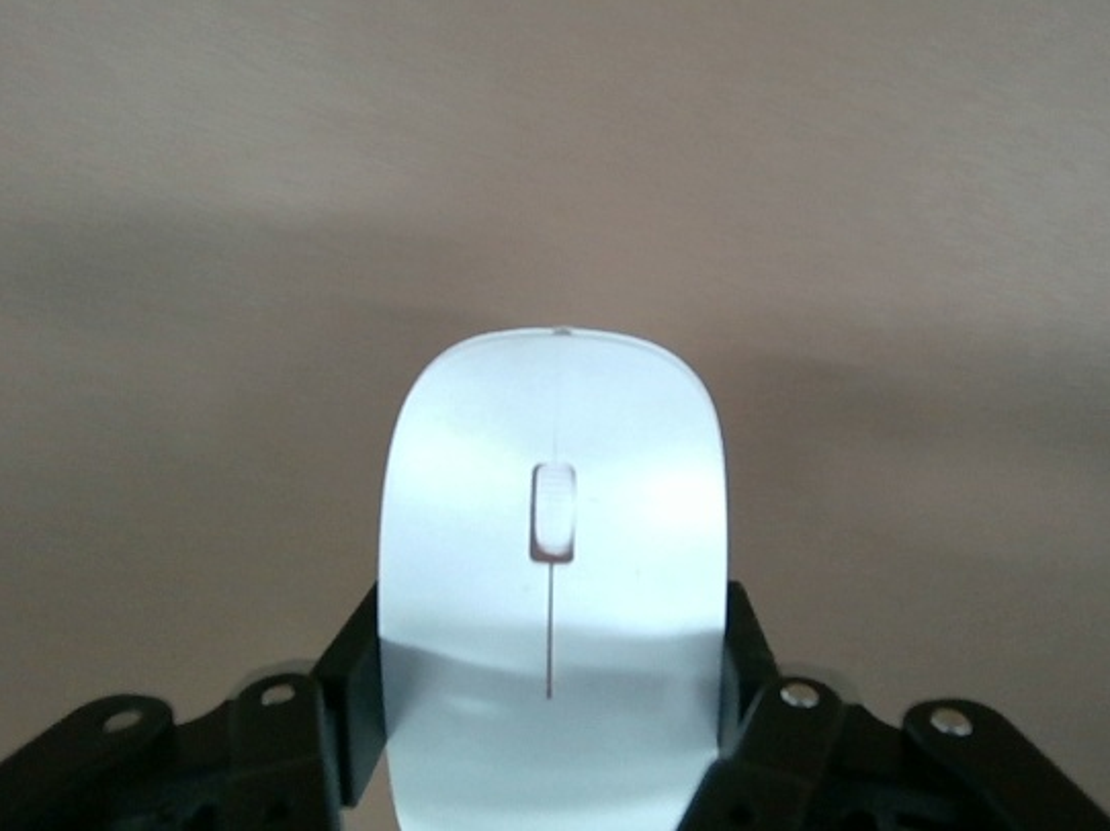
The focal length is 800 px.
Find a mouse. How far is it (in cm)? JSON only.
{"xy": [553, 539], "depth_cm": 12.0}
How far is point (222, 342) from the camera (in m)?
0.219
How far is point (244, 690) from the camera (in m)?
0.114
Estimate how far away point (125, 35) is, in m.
0.209
